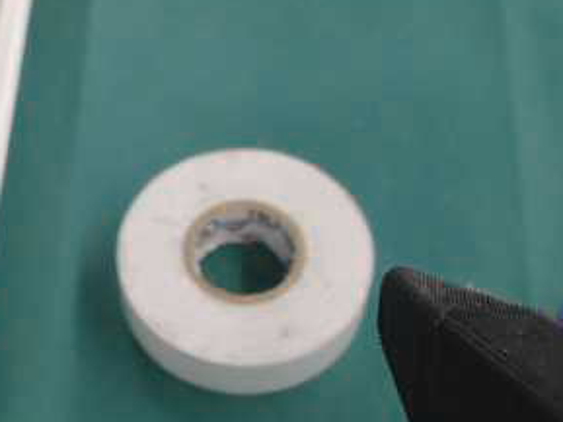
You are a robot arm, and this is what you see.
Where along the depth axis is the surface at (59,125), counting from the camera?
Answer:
About 0.417 metres
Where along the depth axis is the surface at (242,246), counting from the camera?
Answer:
About 0.393 metres
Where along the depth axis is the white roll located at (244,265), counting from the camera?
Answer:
About 0.389 metres
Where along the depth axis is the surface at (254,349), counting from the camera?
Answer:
About 0.354 metres
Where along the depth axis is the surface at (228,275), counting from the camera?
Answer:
About 0.387 metres
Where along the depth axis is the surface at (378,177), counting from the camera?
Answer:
About 0.413 metres
